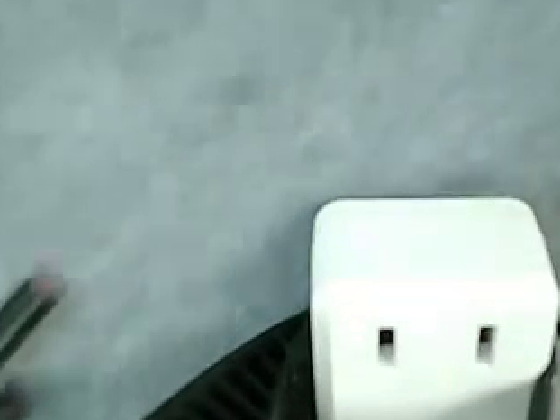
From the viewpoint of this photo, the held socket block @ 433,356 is 10.3 centimetres away.
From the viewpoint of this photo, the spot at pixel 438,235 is 10.5 centimetres away.
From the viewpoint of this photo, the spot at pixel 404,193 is 11.4 centimetres away.
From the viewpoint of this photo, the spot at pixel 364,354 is 10.4 centimetres away.
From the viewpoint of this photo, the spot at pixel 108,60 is 10.0 centimetres away.
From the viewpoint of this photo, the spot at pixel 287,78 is 10.3 centimetres away.
